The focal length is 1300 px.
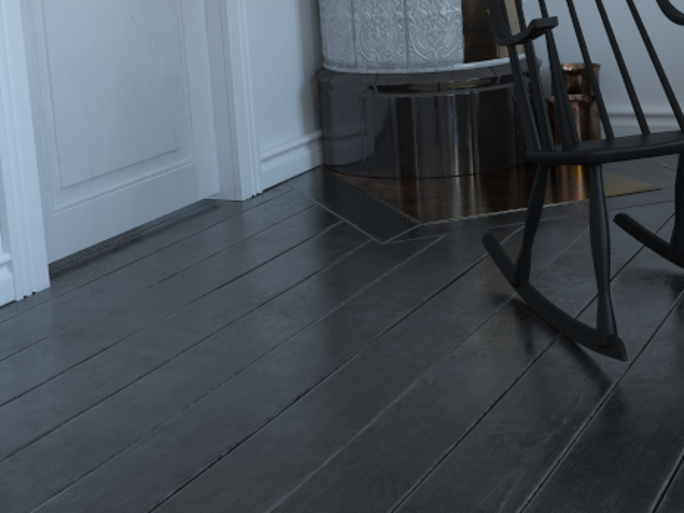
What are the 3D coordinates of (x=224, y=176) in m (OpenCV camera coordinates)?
(-0.36, -0.25, 3.99)

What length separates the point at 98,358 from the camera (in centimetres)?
265

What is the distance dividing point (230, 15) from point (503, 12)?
4.13 feet

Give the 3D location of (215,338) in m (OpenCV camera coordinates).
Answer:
(-0.26, 0.17, 2.73)

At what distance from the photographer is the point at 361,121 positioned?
4.15m

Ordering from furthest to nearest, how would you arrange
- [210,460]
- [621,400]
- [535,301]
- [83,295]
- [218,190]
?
[218,190], [83,295], [535,301], [621,400], [210,460]

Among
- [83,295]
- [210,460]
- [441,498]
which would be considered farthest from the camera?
[83,295]

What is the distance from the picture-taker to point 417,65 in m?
4.05

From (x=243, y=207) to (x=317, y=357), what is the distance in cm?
139

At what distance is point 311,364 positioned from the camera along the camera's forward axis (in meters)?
2.54

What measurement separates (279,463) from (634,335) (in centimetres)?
84

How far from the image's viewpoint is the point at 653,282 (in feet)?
9.54

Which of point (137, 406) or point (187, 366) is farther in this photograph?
point (187, 366)

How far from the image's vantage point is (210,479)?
207 cm

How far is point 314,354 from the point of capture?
8.51ft

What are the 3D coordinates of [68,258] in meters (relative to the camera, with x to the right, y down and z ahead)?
(-0.73, 0.00, 3.44)

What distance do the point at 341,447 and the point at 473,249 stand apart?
3.94ft

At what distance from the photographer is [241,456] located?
7.05 feet

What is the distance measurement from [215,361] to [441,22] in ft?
5.88

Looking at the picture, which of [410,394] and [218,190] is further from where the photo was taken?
[218,190]

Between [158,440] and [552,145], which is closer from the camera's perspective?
[158,440]

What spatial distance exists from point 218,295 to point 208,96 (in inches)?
42.1

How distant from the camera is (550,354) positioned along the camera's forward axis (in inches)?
98.8
